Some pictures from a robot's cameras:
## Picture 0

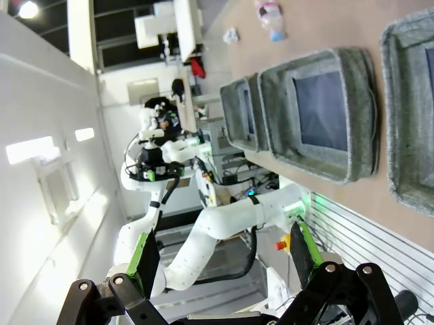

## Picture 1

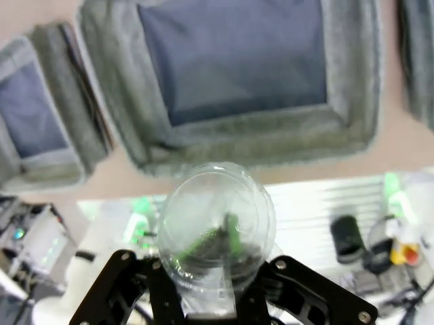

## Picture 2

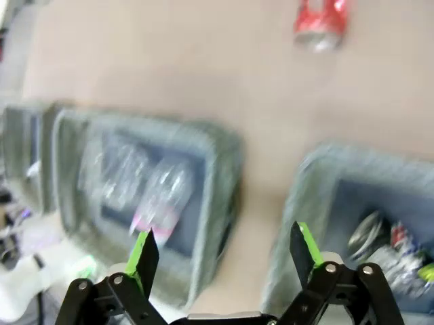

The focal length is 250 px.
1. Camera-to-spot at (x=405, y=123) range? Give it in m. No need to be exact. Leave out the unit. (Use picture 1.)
0.28
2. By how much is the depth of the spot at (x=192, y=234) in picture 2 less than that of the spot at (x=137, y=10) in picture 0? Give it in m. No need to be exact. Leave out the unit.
4.62
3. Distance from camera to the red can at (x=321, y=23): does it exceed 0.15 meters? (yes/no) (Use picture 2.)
yes
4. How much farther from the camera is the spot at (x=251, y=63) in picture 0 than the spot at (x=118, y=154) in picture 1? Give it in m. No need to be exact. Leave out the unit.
0.41
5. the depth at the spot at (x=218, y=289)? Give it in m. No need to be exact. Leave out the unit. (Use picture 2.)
0.34
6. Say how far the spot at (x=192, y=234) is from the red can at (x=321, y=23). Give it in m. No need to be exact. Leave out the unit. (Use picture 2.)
0.30
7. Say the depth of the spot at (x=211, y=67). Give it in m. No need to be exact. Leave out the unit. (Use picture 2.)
0.29
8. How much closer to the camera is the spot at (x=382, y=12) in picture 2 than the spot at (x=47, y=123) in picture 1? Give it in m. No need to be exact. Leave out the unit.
0.16
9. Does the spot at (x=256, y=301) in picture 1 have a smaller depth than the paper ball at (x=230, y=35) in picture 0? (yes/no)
yes
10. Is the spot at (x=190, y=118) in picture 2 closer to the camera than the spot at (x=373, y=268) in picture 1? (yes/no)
yes
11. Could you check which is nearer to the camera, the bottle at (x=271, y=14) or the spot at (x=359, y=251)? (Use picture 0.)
bottle at (x=271, y=14)
